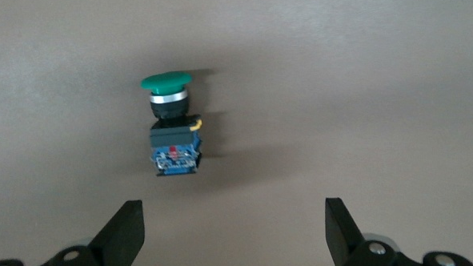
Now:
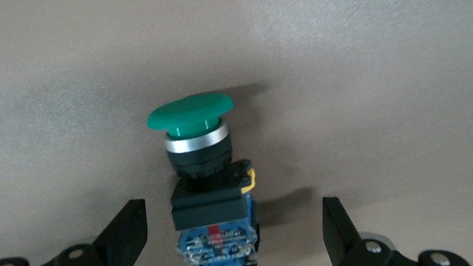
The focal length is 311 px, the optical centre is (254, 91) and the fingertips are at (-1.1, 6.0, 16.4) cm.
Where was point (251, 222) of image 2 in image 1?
[195, 148]
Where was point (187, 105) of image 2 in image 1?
[164, 77]
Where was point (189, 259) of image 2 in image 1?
[157, 165]
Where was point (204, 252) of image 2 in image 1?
[166, 162]
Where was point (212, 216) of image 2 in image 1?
[172, 141]
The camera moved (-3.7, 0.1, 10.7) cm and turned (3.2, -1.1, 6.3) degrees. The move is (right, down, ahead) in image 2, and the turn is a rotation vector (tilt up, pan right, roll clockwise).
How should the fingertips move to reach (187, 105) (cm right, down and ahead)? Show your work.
Same point in image 1: (164, 77)
Lens distortion: small
With the camera's turn undone = (164, 77) rotated by (-3.2, 1.1, -6.3) degrees = (170, 104)
Parallax in x = 170 - 187 = -17 px
Pixels from centre = 170 - 254 = -84 px
Depth = (focal length · move right - pixels from centre · move ahead) / parallax = (311 · (-3.7) - (-84) · 10.7) / (-17) = (-1150.7 - (-898.8)) / (-17) = -251.9 / (-17) = 14.8 cm
Right of the camera = (x - centre x) · depth / focal length = (187 - 254) · 14.8 / 311 = -3.2 cm
Down from the camera = (y - centre y) · depth / focal length = (105 - 91) · 14.8 / 311 = 0.7 cm
From the fingertips = (right, down, depth) - fingertips = (-3.2, 0.7, 14.8) - (-1.1, 6.0, 16.4) = (-2.1, -5.3, -1.6) cm
Is that point where the fingertips would close? no
